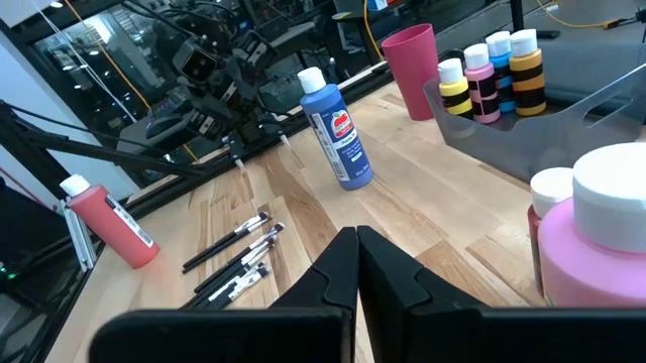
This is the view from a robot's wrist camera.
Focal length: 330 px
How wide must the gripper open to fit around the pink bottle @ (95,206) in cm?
5.2 cm

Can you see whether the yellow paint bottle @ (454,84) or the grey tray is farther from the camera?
the yellow paint bottle

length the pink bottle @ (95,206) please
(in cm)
16.4 cm

